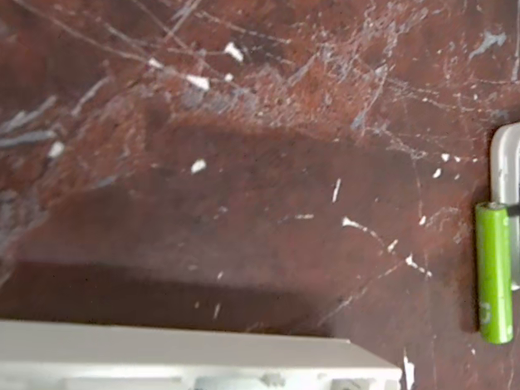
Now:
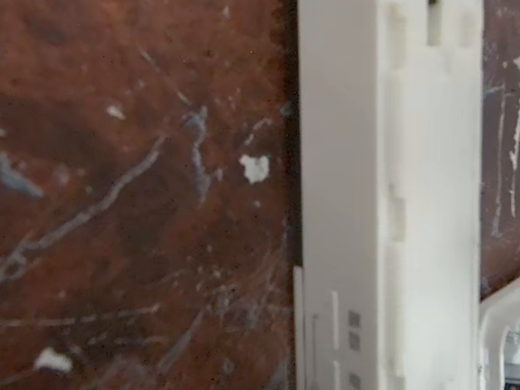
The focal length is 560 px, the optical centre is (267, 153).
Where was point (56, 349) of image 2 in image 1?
[235, 45]
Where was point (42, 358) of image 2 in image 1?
[228, 48]
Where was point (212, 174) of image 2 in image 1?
out of view
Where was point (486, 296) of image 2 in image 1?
[505, 124]
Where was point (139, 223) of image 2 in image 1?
out of view
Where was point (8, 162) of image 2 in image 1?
out of view
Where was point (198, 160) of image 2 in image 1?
out of view
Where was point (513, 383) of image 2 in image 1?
out of view
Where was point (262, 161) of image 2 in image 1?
out of view
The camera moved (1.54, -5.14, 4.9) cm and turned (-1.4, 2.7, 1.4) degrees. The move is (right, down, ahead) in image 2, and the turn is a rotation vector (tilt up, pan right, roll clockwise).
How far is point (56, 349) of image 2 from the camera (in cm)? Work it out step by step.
In image 1: (235, 45)
Lens distortion: small, but non-square pixels can throw off triangulation
Depth ≈ 7.8 cm
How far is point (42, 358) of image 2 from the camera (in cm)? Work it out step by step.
In image 1: (228, 48)
Lens distortion: small, but non-square pixels can throw off triangulation
Depth ≈ 7.7 cm
